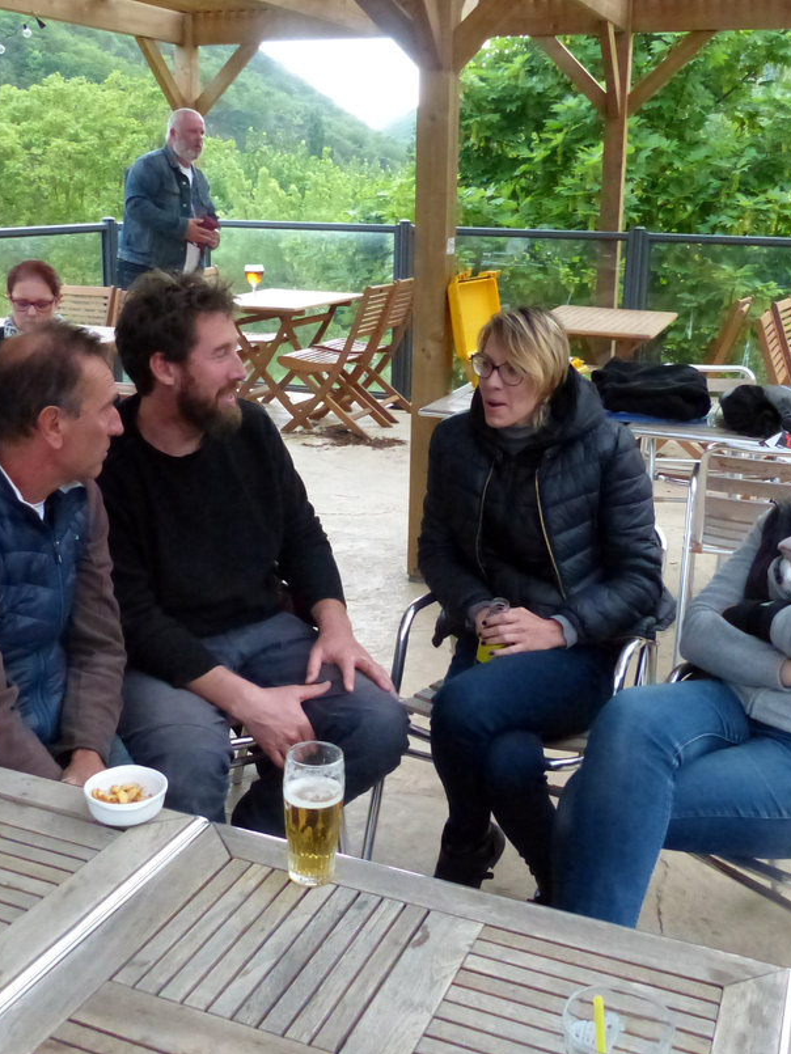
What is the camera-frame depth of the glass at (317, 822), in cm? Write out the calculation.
Edges: (313, 740), (313, 886)
Physical span across the line of sight ≈ 16.4 cm
Span in pixels = 886 - 740 = 146 px
Focal length ≈ 1180 px
Depth = focal length * physical span / span in pixels = 1180 * 16.4 / 146 = 132.5 cm
